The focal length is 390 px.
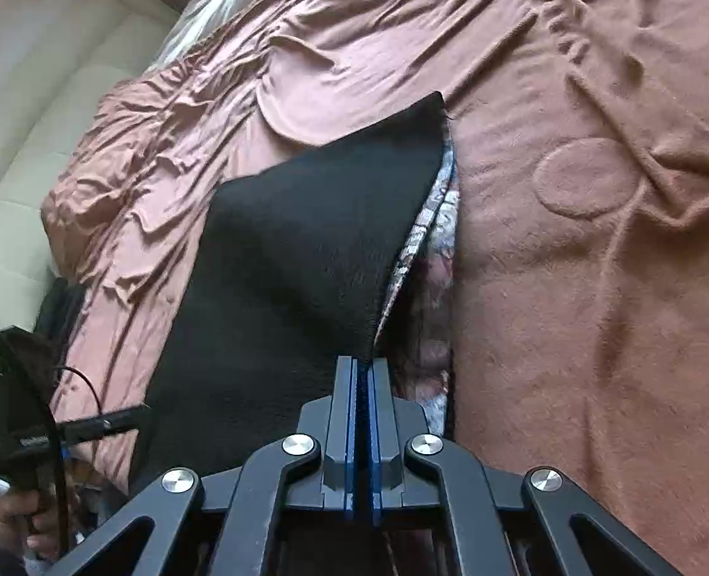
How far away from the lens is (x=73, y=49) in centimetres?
115.0

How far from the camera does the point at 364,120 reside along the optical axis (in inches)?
12.90

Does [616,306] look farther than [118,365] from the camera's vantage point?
No

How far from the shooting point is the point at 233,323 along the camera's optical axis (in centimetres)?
24.2

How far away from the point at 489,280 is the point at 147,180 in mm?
858

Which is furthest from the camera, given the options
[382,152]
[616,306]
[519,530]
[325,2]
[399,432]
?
[325,2]

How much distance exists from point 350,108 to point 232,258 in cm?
19.4

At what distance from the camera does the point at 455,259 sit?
0.664 feet

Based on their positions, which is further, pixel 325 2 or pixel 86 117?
pixel 86 117

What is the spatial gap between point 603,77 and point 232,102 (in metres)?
0.571

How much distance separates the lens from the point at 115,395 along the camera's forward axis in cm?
45.1

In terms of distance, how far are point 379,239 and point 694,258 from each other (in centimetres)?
14.9

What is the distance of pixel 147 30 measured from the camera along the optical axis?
1.397 metres

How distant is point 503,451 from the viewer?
0.470 feet

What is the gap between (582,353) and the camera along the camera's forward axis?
0.139 meters

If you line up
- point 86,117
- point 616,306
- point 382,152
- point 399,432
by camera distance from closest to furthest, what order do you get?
1. point 399,432
2. point 616,306
3. point 382,152
4. point 86,117

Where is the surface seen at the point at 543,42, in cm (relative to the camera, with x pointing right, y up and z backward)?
(14.5, 18.8, -23.5)

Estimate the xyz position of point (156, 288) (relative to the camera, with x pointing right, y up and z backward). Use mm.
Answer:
(-265, -4, -482)

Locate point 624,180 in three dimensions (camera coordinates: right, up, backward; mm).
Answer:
(132, 51, -155)

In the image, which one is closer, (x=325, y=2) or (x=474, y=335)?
(x=474, y=335)

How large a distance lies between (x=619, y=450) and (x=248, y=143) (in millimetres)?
486

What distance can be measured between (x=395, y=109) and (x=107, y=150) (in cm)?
100.8

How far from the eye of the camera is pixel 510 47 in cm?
25.3
